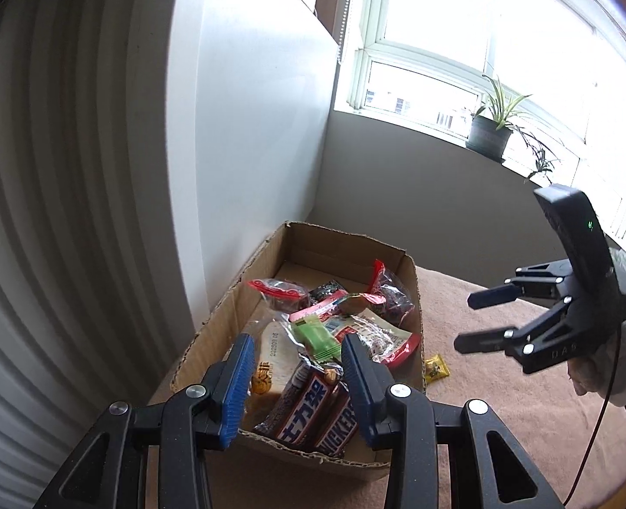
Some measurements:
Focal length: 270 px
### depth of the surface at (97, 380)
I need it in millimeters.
The surface at (97, 380) is at a depth of 235 mm.

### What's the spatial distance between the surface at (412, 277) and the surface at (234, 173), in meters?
The distance separating the surface at (412, 277) and the surface at (234, 173) is roughly 0.225 m.

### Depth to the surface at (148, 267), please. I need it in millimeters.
In camera coordinates, the surface at (148, 267) has a depth of 208 mm.

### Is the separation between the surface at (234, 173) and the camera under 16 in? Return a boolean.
True

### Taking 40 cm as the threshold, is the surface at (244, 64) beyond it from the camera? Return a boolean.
False

